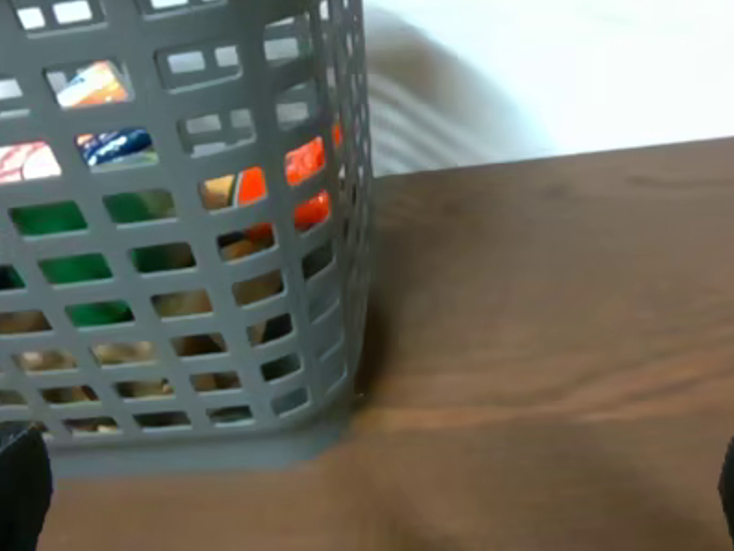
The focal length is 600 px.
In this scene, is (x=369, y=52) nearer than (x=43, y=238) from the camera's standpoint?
No

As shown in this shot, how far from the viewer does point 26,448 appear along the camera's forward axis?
0.094 metres

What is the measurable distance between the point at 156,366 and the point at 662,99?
521 mm

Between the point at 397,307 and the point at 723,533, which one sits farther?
the point at 397,307

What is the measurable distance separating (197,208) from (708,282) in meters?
0.338

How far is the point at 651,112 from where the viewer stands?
1.867ft

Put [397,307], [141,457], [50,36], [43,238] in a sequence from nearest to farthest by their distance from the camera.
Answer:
[50,36], [43,238], [141,457], [397,307]

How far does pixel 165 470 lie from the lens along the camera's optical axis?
333 mm

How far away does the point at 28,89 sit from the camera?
0.197 meters

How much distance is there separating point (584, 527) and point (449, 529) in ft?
0.196

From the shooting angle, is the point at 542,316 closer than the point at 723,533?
No

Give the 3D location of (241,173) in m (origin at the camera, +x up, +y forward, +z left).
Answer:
(0.040, 0.234, 0.048)

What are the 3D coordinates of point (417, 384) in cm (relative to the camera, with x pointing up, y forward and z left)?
(-6.5, 35.8, -3.1)

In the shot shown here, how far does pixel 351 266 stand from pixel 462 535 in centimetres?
13.8

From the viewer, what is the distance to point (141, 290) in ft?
0.803

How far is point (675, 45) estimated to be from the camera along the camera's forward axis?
1.748 feet

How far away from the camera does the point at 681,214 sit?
470mm

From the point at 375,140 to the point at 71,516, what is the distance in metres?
0.424

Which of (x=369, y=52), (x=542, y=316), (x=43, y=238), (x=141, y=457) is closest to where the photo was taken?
(x=43, y=238)

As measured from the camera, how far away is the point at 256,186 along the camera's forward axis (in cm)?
23.5

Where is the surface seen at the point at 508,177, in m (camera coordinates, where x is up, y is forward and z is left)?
(0.096, 0.581, -0.139)

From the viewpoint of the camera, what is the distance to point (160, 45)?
0.628ft

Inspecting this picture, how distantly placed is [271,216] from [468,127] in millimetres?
408
